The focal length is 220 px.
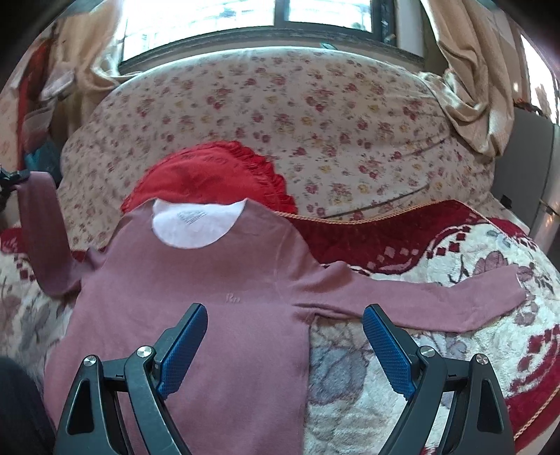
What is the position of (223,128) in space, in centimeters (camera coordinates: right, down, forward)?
(-14.8, -30.2, 47.3)

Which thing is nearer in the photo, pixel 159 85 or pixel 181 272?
pixel 181 272

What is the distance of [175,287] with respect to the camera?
0.294m

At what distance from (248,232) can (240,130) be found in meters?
0.301

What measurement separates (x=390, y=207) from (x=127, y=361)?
1.719ft

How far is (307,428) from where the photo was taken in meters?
0.154

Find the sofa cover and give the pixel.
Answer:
(333, 116)

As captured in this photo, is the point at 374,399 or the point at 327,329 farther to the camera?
the point at 327,329

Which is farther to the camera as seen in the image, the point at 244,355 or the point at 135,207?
the point at 135,207

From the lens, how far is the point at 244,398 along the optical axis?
0.568 feet

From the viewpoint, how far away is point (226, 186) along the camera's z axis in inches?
15.12

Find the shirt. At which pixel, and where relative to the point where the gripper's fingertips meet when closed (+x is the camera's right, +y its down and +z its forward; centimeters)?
(233,338), offset (-5.8, 7.0, 10.7)

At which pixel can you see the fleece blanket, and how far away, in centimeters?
(456, 344), 21.3 centimeters

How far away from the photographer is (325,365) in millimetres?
211

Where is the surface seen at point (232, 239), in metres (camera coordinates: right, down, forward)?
(-0.078, -0.014, 0.337)

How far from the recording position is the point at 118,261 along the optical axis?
0.300 metres

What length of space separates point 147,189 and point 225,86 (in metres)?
0.334

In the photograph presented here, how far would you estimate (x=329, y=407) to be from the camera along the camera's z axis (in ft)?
0.557

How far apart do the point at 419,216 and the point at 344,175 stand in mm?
204

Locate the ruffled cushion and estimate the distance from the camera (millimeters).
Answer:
[209, 174], 383 millimeters

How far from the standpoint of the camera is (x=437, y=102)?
0.396m

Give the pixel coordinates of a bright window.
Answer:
(265,13)
